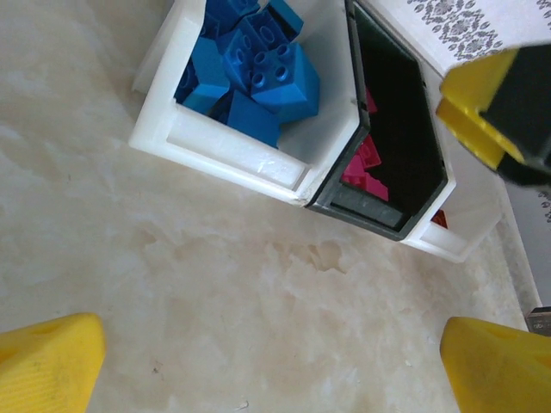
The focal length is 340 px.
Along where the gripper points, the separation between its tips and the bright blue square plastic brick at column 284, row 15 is 22.3 centimetres.
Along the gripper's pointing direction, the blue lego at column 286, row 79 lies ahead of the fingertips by 15.4 centimetres.
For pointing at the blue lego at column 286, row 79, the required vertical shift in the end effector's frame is up.
